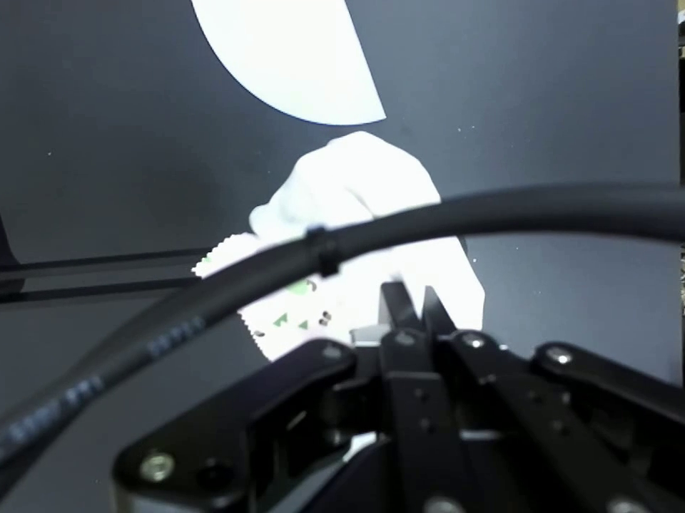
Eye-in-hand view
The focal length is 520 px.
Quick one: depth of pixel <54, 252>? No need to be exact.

17 inches

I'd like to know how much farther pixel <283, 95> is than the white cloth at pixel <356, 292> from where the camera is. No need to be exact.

11 inches

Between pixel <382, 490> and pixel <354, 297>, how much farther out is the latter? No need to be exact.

4 inches

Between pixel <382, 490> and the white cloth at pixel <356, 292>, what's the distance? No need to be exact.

4 inches

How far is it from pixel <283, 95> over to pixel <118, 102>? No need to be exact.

5 inches

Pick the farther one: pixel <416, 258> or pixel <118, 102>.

Pixel <118, 102>

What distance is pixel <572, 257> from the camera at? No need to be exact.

20 inches

